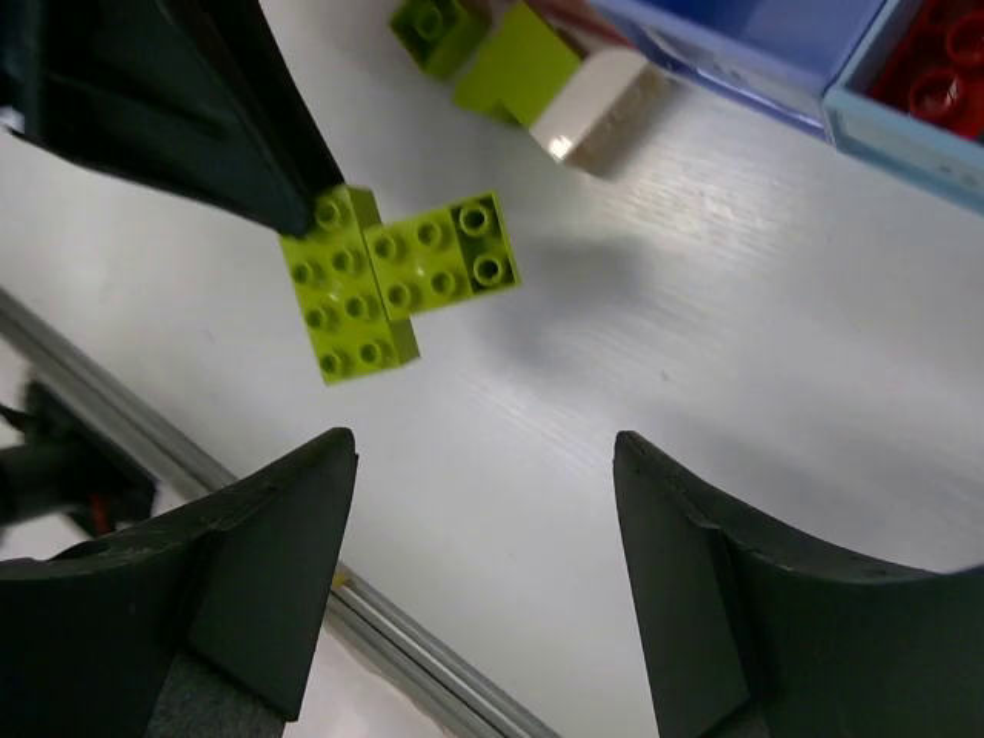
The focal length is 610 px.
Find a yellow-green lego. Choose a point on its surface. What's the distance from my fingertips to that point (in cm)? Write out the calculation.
Where the fingertips would meet: at (481, 442), depth ≈ 14.9 cm
Yellow-green lego: at (357, 342), depth ≈ 20.7 cm
Forward = object depth - fingertip depth = 20.7 - 14.9 = 5.8 cm
Right of the fingertips ≈ -4.5 cm
Down from the fingertips ≈ -2.7 cm
Distance = √(forward² + right² + down²) = √(5.8² + (-4.5)² + (-2.7)²) = 7.8 cm
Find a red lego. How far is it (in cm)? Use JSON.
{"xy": [930, 77], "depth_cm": 17.7}
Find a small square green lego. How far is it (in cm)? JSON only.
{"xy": [438, 31], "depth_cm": 25.9}
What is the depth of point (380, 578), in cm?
35.6
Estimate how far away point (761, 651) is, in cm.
6.2
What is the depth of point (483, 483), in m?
0.31
